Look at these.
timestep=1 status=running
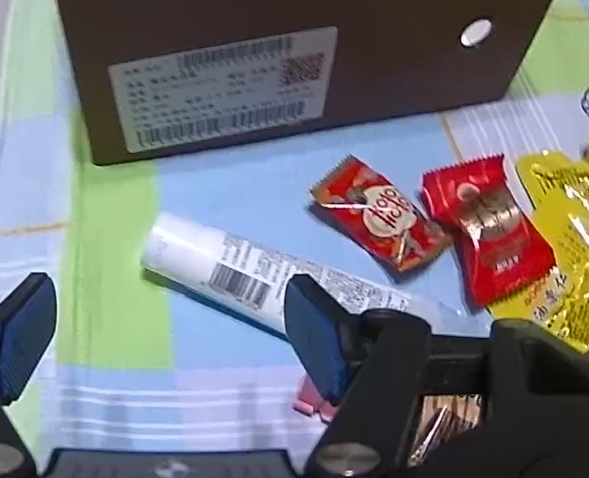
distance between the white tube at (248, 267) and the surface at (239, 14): 4.2 inches
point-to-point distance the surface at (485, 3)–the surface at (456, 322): 6.0 inches
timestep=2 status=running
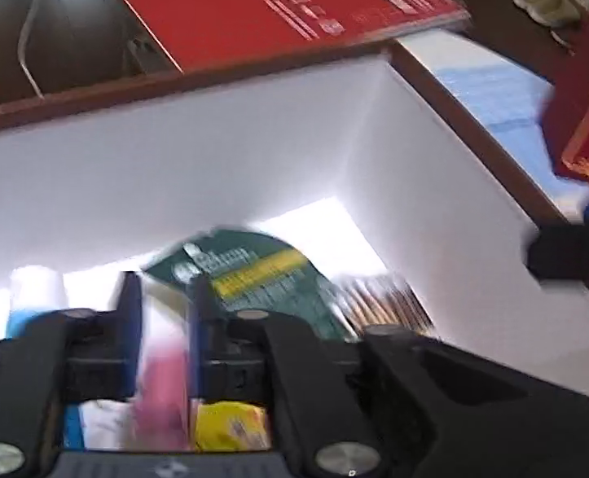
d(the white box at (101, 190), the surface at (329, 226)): 5.6 inches
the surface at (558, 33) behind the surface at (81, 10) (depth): 18.0 inches
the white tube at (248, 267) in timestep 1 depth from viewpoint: 10.3 inches
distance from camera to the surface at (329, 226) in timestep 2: 13.9 inches
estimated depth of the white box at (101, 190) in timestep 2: 10.2 inches
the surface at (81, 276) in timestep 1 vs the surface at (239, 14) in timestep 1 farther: the surface at (81, 276) in timestep 1
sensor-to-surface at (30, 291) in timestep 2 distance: 10.0 inches
